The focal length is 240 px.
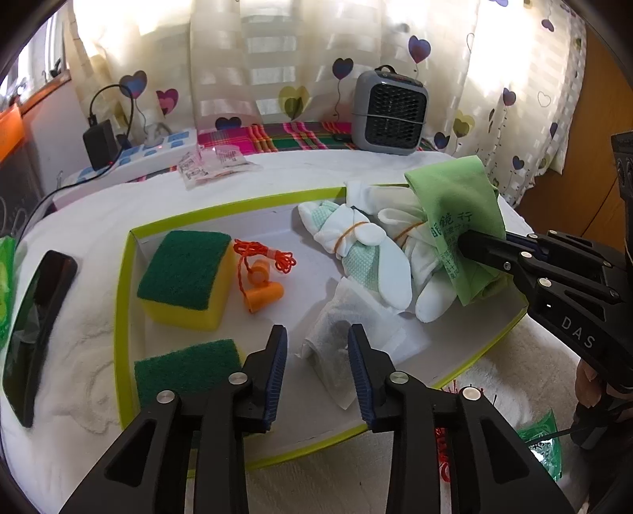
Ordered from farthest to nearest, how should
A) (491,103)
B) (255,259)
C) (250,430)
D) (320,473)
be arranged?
(491,103)
(255,259)
(320,473)
(250,430)

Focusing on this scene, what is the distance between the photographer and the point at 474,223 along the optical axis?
12.8cm

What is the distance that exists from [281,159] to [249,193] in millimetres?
90

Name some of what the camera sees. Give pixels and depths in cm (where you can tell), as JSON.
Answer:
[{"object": "plastic packet", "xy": [214, 162], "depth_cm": 24.5}, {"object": "orange earplugs", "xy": [263, 287], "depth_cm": 14.3}, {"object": "crumpled white wipe", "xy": [344, 320], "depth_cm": 13.2}, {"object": "shallow green-rimmed tray", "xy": [123, 285], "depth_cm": 11.1}, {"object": "dark phone", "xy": [38, 332]}, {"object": "yellow sponge", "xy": [186, 277], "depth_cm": 12.1}]

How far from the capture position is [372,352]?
0.092 meters

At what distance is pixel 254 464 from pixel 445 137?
62.7cm

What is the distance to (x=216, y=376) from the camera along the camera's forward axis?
93 mm

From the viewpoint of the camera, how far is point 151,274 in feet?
0.391

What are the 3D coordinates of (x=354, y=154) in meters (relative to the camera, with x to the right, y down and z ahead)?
(0.054, -0.165, 0.321)

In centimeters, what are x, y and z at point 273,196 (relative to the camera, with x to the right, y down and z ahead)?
(-3.1, -5.2, 16.7)

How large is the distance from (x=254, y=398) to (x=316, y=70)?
45.0cm

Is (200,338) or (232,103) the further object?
(232,103)

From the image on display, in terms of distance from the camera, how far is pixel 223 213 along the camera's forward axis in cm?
15.8

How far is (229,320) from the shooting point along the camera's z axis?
13.8 cm

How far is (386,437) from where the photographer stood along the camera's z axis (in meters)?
0.109

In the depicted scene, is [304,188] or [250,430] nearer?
[250,430]

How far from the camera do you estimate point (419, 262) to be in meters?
0.147

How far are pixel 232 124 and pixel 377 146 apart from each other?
249 millimetres
